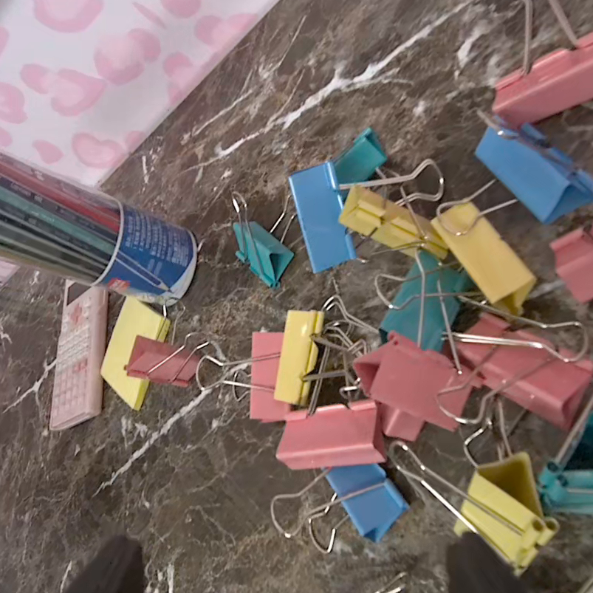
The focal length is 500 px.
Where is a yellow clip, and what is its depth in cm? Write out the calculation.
Pixel: (500, 275)
Edge pixels: (446, 211), (523, 301)
Size in pixels = sqrt((523 - 446)**2 + (301 - 211)**2) = 118 px
Actual size ~ 5.2 cm
Depth = focal length * actual size / size in pixels = 500 * 5.2 / 118 = 22.0 cm
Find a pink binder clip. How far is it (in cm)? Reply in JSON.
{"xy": [574, 74], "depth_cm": 21.9}
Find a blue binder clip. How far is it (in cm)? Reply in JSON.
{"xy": [317, 198], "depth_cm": 26.6}
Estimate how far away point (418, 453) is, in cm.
24.6
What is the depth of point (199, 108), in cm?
47.6
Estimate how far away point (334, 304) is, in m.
0.30
